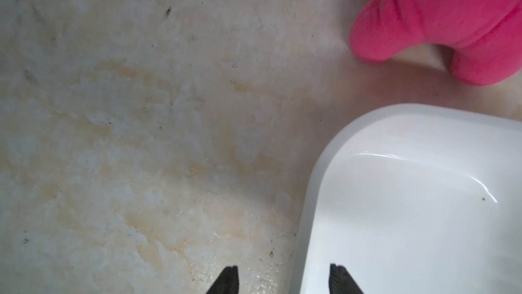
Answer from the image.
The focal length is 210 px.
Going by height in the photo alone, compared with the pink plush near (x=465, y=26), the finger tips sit lower.
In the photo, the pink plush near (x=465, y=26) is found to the right of the gripper.
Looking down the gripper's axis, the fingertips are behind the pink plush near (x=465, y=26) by 2.5 inches.
